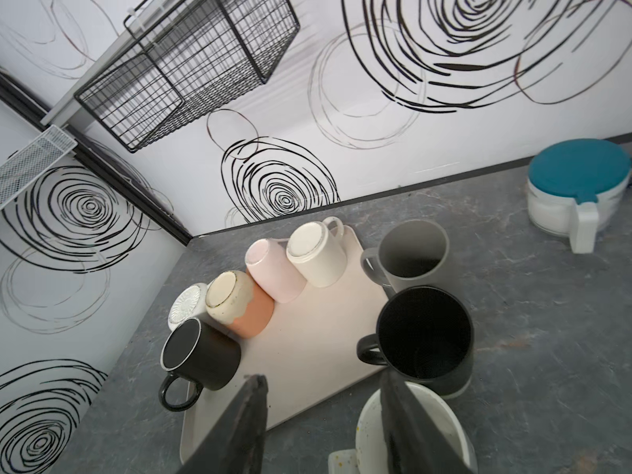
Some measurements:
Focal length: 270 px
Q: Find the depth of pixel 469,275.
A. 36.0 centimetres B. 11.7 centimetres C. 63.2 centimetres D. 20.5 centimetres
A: A
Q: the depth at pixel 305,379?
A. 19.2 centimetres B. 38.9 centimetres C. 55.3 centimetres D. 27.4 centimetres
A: B
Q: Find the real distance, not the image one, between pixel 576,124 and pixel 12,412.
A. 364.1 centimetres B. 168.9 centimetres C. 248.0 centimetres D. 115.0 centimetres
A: D
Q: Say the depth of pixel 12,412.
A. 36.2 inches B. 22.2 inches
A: B
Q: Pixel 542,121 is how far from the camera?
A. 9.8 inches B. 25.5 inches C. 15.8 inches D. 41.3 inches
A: C
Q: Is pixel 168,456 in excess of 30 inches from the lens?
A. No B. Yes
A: A
